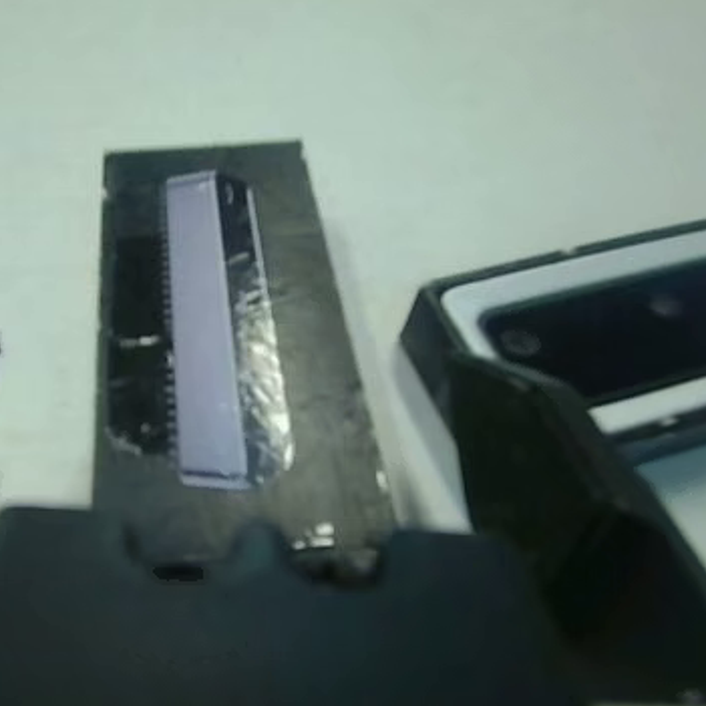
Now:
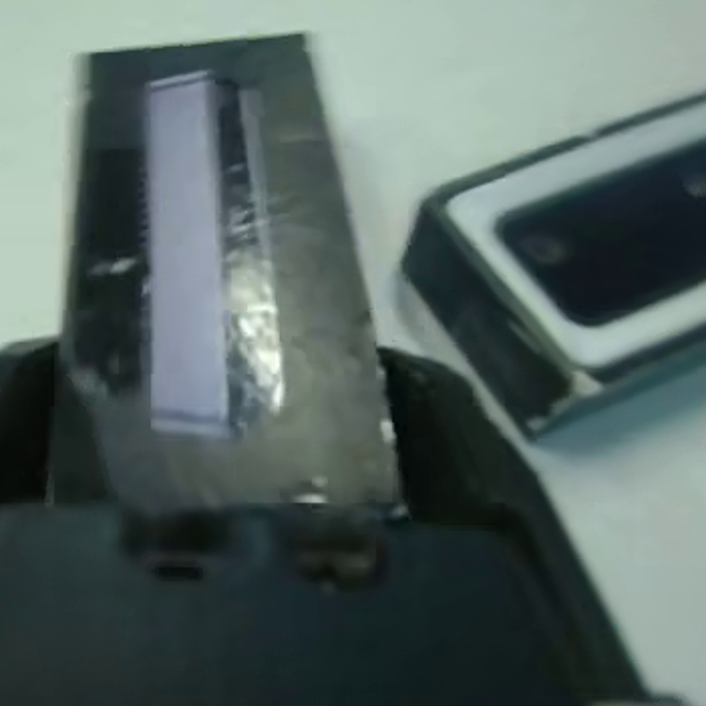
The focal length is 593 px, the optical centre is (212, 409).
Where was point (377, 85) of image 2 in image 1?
[398, 184]
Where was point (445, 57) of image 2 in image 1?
[461, 166]
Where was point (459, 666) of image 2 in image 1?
on the gripper
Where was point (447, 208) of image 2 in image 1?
[442, 299]
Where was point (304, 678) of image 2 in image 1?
on the gripper
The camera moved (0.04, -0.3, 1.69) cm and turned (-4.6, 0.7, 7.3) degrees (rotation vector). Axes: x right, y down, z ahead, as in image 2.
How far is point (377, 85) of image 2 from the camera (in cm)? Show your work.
In image 1: (398, 184)
Lens distortion: small
With the camera's turn undone = (398, 184) rotated by (4.6, -0.7, -7.3) degrees = (363, 106)
Parallax in y = 106 - 85 = 21 px
Pixels from centre = 106 - 409 = -303 px
Depth = (focal length × move down - pixels from centre × move ahead) / parallax = (593 × (-0.3) - (-303) × 1.69) / 21 = (-177.9 - (-512.07)) / 21 = 334.17 / 21 = 15.9 cm
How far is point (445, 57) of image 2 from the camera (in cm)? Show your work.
In image 1: (461, 166)
Lens distortion: small
With the camera's turn undone = (461, 166) rotated by (4.6, -0.7, -7.3) degrees = (425, 79)
Parallax in y = 79 - 57 = 22 px
Pixels from centre = 79 - 409 = -330 px
Depth = (focal length × move down - pixels from centre × move ahead) / parallax = (593 × (-0.3) - (-330) × 1.69) / 22 = (-177.9 - (-557.7)) / 22 = 379.8 / 22 = 17.3 cm
